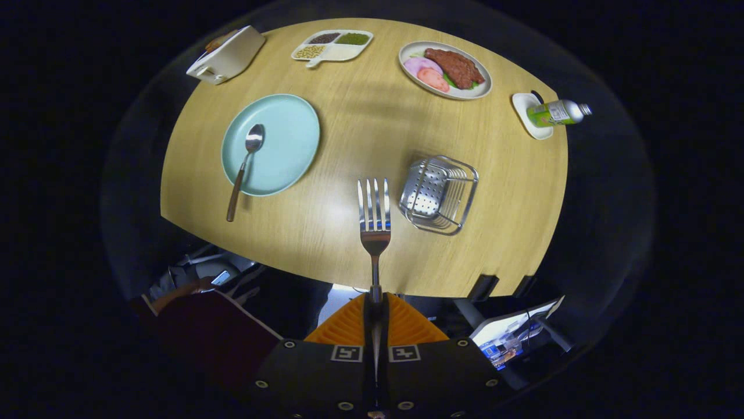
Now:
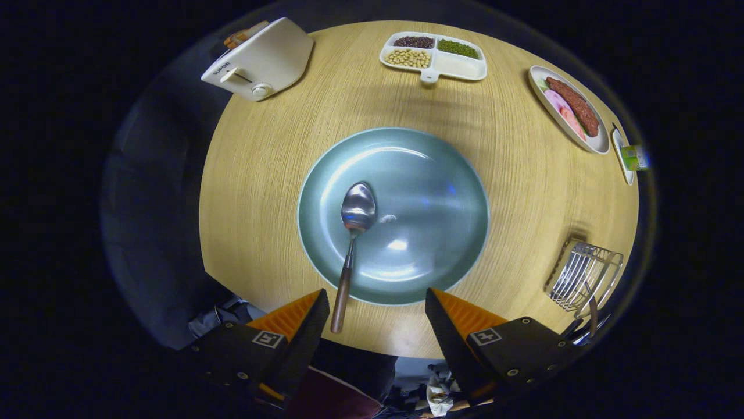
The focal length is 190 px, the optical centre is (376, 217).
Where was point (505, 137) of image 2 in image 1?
[354, 92]
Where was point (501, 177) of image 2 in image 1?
[343, 115]
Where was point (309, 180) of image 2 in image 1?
[230, 127]
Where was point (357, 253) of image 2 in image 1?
[250, 163]
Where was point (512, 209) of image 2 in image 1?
[349, 134]
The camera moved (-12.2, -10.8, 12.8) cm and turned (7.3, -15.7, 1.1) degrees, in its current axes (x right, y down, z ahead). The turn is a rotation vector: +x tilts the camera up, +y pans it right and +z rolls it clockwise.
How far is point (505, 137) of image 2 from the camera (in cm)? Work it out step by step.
In image 1: (354, 92)
Lens distortion: too large to triangulate
Depth by eye: about 17.2 cm
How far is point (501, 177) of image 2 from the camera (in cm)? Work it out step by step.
In image 1: (343, 115)
Lens distortion: too large to triangulate
Depth by eye: about 18.0 cm
